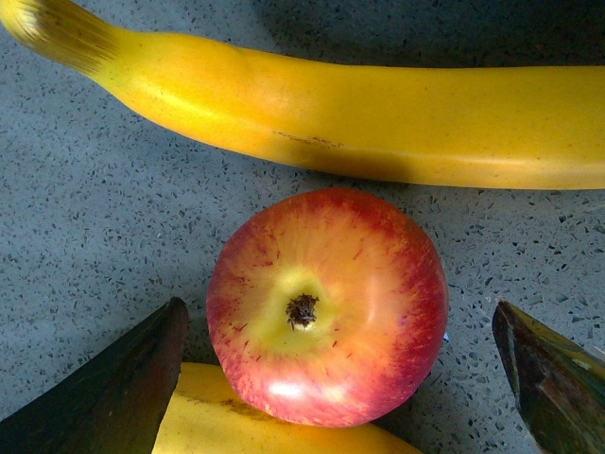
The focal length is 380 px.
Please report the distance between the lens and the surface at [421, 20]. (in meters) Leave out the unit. 0.161
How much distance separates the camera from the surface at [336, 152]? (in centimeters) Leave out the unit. 12.8
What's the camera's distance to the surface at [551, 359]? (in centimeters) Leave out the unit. 7.8
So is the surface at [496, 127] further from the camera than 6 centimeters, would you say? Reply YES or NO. YES.
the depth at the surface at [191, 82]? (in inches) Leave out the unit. 4.5
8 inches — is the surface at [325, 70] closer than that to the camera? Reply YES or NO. YES.
